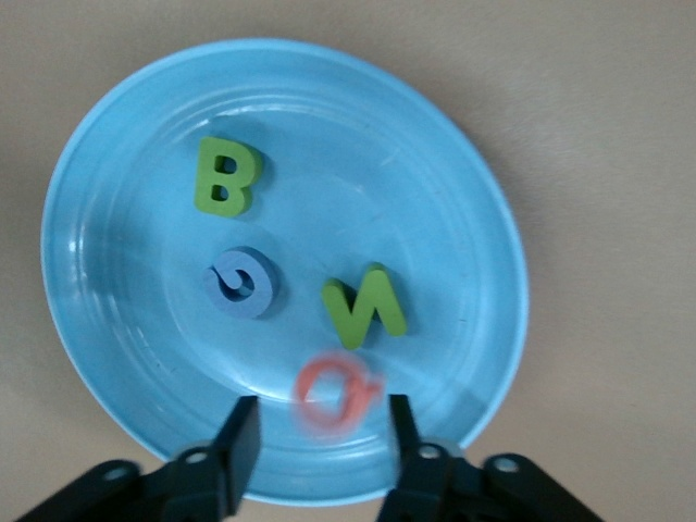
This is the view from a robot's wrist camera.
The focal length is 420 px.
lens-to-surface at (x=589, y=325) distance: 17.3 cm.
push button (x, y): Not in the image.
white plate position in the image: Not in the image.
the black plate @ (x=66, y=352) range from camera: No black plate in this image.
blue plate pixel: (x=132, y=327)
